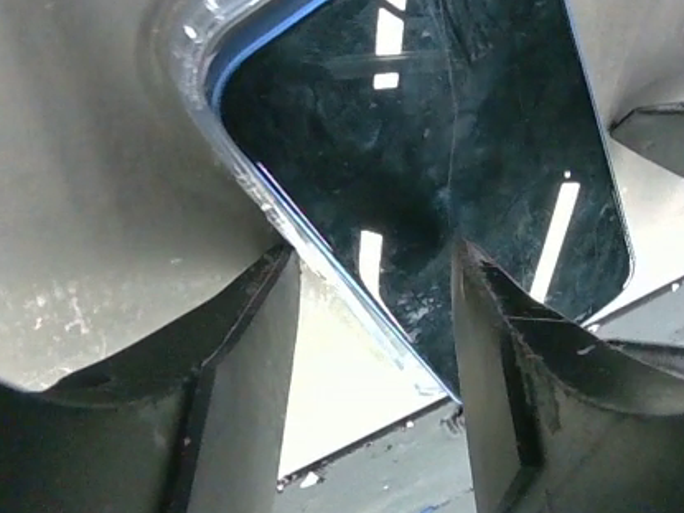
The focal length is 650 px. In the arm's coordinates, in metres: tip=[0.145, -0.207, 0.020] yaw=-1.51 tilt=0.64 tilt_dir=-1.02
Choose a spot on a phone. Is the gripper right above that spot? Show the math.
Phone: pixel (398, 101)
Where the gripper would land: (371, 258)
Gap right in the image ≈ 0.002 m
Gap up in the image ≈ 0.043 m
Image right, in the arm's axes = (cos(yaw), sin(yaw)) = (cos(-1.51), sin(-1.51)) = (0.061, -0.998)
Image up, in the arm's axes = (-sin(yaw), cos(yaw)) = (0.998, 0.061)
Move = gap right × image right + gap up × image up = 0.002 × (0.061, -0.998) + 0.043 × (0.998, 0.061) = (0.043, 0.001) m
New position = tip + move = (0.145, -0.207) + (0.043, 0.001) = (0.188, -0.206) m
Distance to move = √(0.043² + 0.001²) = 0.043 m
Lined up (within 0.02 m)? 0.043 ≥ 0.02, so no
